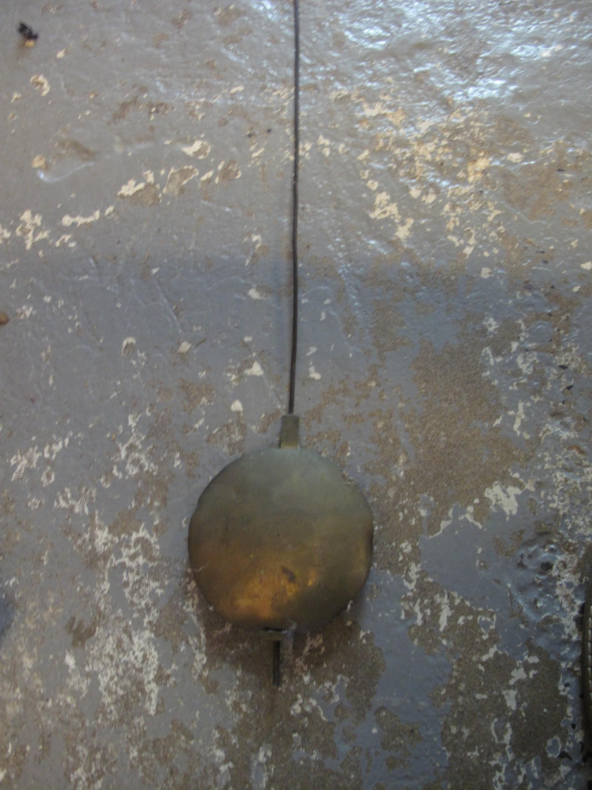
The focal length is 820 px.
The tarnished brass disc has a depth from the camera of 41.5 centimetres.
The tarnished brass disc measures 9.5 centimetres across.
